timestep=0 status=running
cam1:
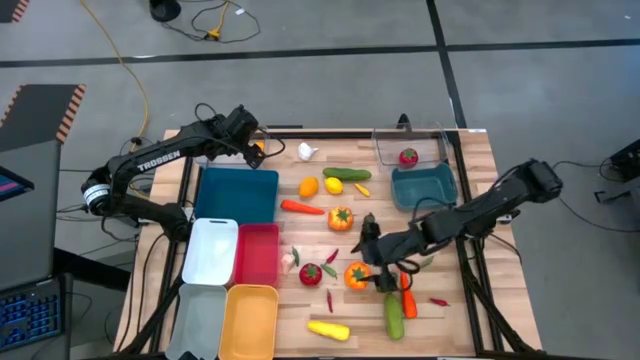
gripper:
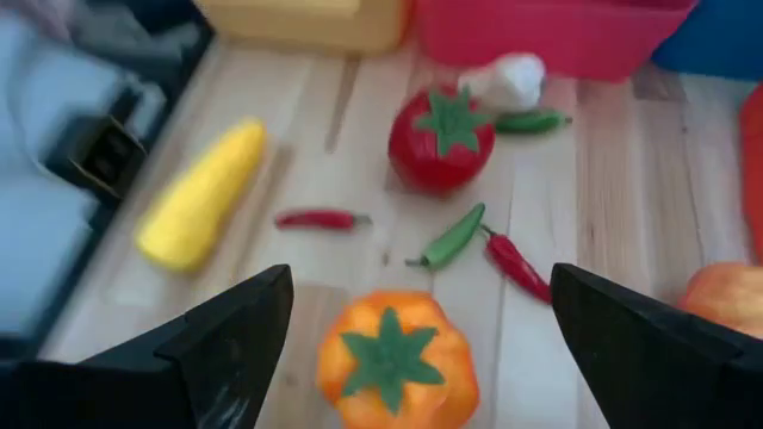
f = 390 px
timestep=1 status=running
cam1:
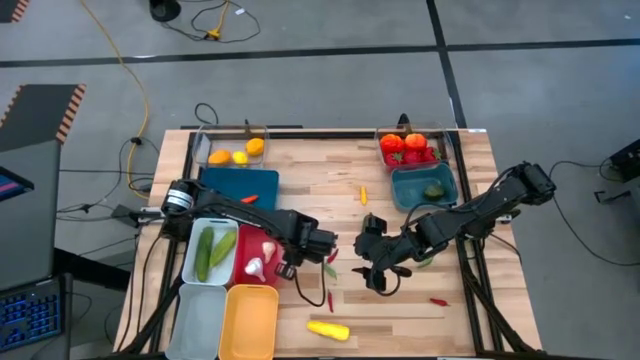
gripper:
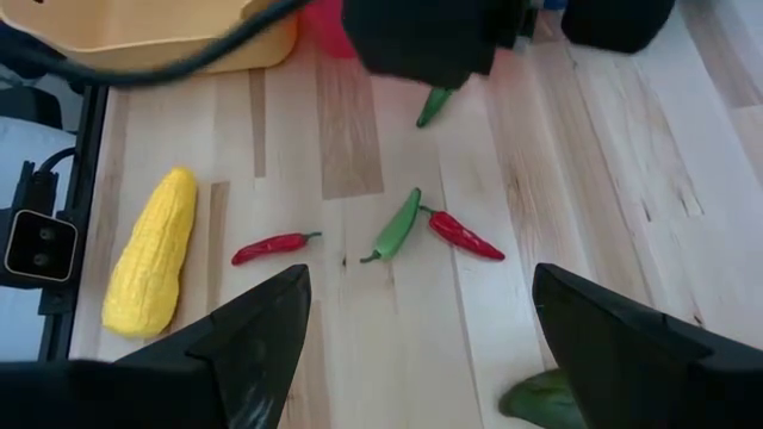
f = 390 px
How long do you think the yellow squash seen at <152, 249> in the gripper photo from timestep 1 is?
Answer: About 117 millimetres.
